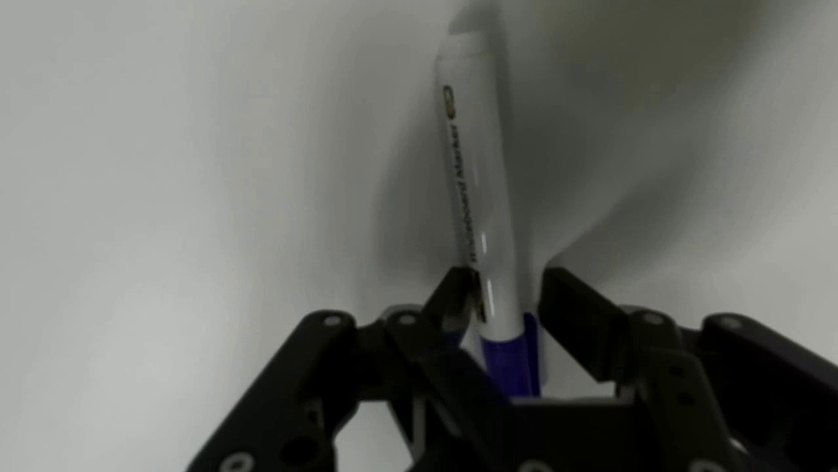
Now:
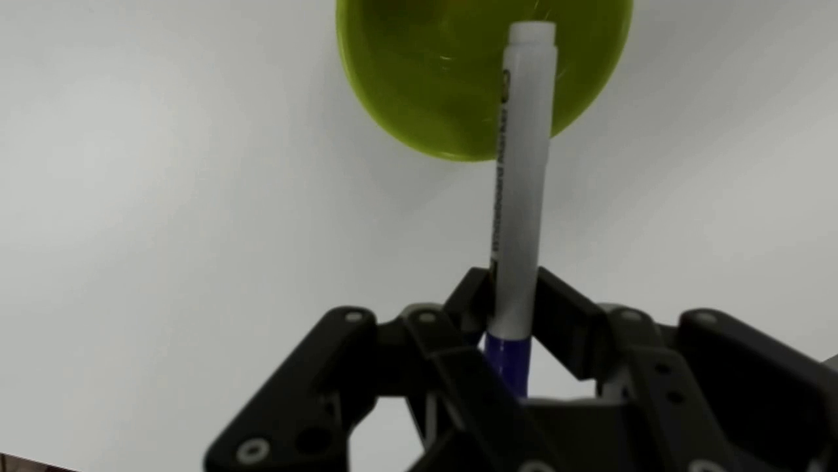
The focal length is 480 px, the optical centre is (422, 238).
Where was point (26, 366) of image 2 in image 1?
out of view
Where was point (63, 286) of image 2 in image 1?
out of view
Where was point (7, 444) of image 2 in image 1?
out of view
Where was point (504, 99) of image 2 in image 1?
moved
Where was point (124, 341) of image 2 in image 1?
out of view
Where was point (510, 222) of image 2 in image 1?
moved
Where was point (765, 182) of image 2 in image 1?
out of view
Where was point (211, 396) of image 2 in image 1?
out of view
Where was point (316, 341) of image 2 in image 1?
on the gripper
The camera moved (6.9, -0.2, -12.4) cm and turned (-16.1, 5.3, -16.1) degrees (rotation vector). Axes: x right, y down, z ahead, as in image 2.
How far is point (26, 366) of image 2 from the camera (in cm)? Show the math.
Same point in image 1: out of view, so can't triangulate
Estimated depth ≈ 40.0 cm
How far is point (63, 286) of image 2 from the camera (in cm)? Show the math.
Same point in image 1: out of view, so can't triangulate
Estimated depth ≈ 34.0 cm
